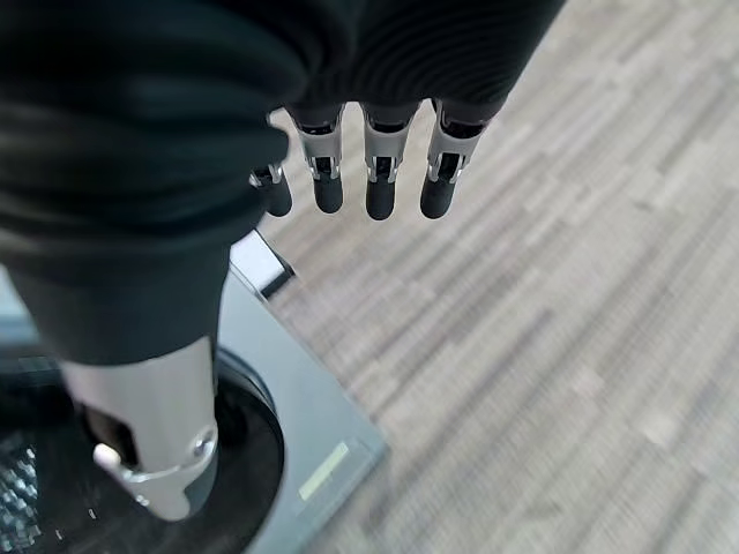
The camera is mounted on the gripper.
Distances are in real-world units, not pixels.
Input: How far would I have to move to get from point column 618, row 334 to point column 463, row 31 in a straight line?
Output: Around 29.6 inches.
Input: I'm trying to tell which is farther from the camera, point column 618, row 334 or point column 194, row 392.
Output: Point column 618, row 334.
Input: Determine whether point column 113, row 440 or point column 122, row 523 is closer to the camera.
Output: Point column 113, row 440.
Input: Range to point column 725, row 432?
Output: Around 20.6 inches.
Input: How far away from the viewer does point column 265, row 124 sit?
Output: Around 2.6 inches.
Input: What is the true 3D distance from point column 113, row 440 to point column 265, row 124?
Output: Around 2.5 inches.
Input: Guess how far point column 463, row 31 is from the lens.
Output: Around 2.8 inches.
